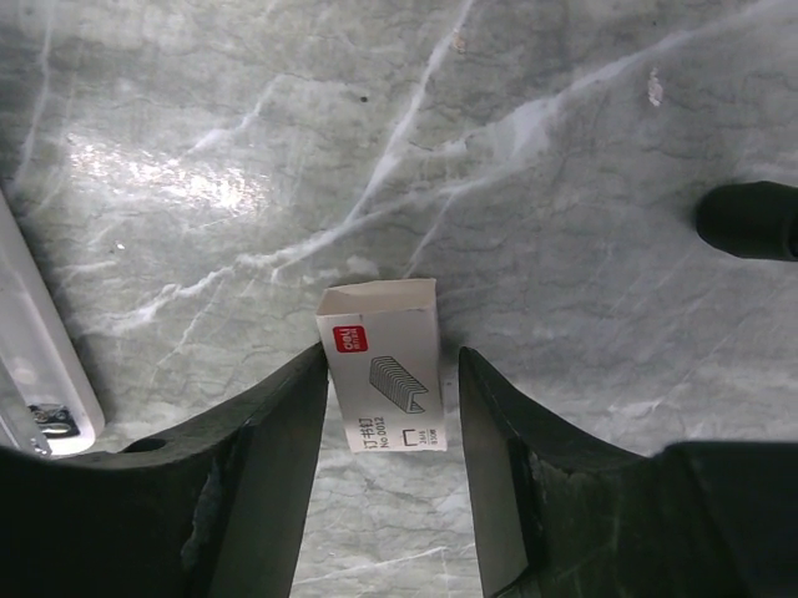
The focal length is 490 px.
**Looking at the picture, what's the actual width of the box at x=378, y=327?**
Just about 3.0 centimetres.

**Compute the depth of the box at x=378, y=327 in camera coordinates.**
The camera is 12.7 centimetres from the box at x=378, y=327.

